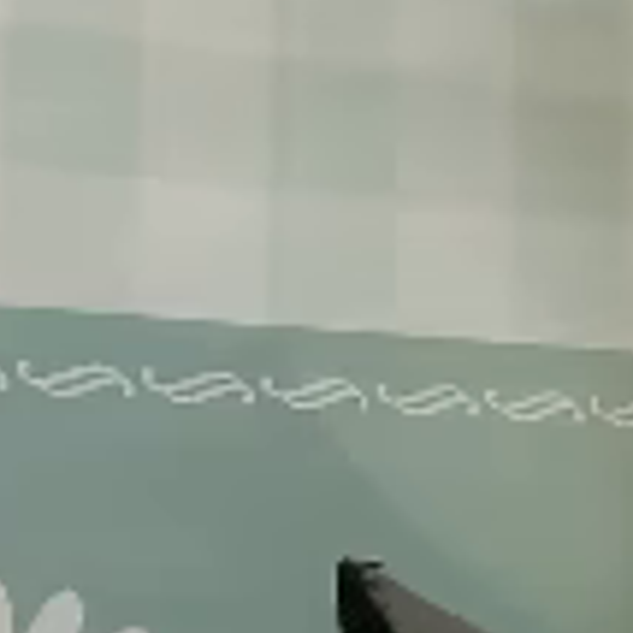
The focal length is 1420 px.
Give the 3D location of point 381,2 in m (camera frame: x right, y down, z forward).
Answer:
(0.019, -0.093, 0.430)

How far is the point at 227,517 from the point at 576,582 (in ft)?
0.355

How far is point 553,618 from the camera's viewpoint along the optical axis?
41.5 cm

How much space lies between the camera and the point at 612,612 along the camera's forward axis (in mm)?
422

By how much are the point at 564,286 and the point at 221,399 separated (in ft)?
0.376

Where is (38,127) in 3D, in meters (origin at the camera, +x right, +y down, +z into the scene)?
(-0.075, -0.051, 0.382)

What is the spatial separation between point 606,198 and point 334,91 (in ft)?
0.303

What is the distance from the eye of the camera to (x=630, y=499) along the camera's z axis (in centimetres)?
43.1

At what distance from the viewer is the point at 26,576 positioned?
359 millimetres

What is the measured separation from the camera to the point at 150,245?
15.30 inches

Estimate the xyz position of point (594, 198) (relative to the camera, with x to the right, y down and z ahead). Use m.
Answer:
(0.084, -0.036, 0.446)

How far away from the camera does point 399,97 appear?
1.399 feet

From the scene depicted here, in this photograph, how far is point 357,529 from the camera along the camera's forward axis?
397mm

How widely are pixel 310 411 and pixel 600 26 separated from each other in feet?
0.519

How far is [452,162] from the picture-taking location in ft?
1.409

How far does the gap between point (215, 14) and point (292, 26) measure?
0.023 m

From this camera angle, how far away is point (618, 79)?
457mm

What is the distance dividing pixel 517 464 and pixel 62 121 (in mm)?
163
